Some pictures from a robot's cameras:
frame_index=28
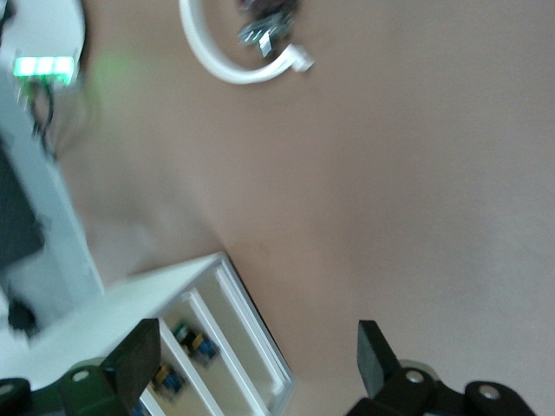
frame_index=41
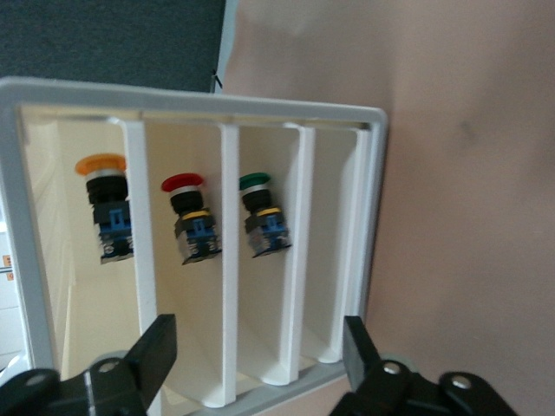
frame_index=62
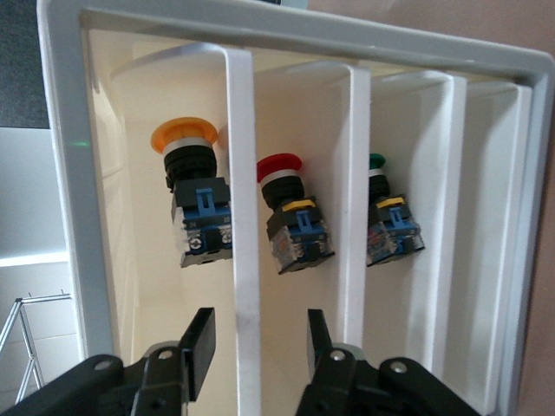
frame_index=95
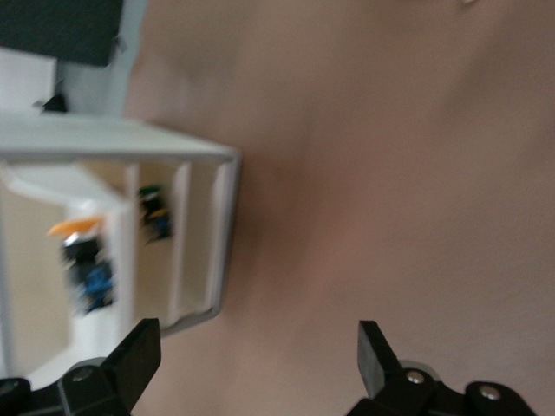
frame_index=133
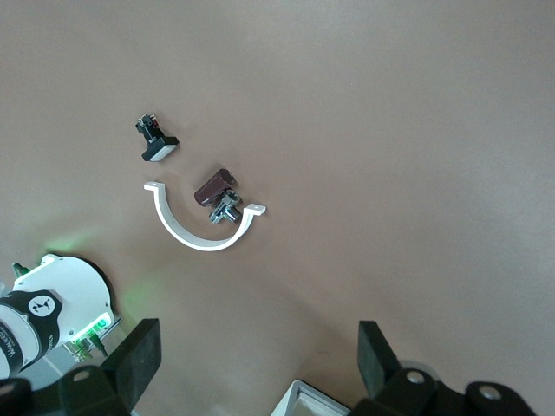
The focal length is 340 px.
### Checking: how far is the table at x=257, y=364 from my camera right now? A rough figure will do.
620 millimeters.

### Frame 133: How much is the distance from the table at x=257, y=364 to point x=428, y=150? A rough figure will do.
471 millimeters.

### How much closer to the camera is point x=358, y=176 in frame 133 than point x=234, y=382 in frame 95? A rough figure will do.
106 millimeters.

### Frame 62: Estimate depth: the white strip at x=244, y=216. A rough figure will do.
151 millimeters.

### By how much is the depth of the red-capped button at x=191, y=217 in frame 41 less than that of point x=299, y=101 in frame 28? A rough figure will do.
104 millimeters.

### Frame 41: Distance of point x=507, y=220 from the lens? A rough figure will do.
233 millimeters.

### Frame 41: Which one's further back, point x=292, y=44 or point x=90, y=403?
Point x=292, y=44.

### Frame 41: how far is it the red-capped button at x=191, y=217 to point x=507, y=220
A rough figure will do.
241 millimeters.

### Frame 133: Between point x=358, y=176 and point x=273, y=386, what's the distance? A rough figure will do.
429 millimeters.

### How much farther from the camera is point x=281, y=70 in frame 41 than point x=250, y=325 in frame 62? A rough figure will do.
318 millimeters.

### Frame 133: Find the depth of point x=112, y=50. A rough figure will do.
494 millimeters.

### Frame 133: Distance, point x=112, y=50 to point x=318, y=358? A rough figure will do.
590 millimeters.

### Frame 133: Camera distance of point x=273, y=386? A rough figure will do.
628 millimeters.

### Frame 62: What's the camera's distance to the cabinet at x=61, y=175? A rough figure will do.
126 millimeters.

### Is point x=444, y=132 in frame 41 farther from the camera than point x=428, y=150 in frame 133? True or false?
False.

